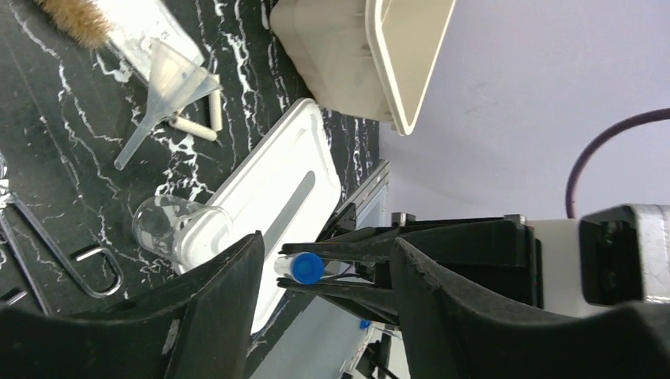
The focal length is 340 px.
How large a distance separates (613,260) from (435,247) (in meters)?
0.076

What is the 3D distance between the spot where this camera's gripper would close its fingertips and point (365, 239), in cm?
8.4

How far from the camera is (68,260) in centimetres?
25.0

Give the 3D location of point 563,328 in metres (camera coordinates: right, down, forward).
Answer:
(0.029, 0.016, 0.041)

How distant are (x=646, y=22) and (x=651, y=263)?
596 mm

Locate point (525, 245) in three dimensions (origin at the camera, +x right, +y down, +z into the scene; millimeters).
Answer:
(98, 26, 169)

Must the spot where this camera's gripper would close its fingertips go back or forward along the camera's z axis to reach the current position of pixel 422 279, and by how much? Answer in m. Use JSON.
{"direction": "back", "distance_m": 0.060}

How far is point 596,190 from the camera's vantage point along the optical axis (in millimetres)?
651

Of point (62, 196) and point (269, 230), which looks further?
point (269, 230)

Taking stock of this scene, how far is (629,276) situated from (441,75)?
0.617 meters

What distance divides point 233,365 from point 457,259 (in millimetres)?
122

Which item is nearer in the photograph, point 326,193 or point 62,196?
point 62,196

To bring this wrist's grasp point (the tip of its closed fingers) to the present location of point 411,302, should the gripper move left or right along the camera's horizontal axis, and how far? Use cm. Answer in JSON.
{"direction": "right", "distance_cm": 2.6}

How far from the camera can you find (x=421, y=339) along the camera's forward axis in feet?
0.295

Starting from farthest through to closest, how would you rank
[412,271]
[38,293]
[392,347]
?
1. [392,347]
2. [38,293]
3. [412,271]

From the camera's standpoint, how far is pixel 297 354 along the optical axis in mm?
637

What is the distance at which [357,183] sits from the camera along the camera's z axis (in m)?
0.723

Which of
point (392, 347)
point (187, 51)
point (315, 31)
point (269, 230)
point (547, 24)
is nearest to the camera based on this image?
point (187, 51)

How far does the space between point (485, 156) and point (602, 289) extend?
24.28 inches

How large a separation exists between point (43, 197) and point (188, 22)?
18.5 centimetres

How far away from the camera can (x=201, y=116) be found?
336 mm

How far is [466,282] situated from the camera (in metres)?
0.086

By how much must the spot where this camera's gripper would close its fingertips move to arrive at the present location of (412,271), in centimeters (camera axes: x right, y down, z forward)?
(2.7, 0.5, -5.1)

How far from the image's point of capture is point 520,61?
0.609 m

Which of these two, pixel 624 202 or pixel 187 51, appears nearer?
pixel 187 51

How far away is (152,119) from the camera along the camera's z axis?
0.911 ft

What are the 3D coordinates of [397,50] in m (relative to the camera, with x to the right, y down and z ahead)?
(0.107, -0.220, 0.528)
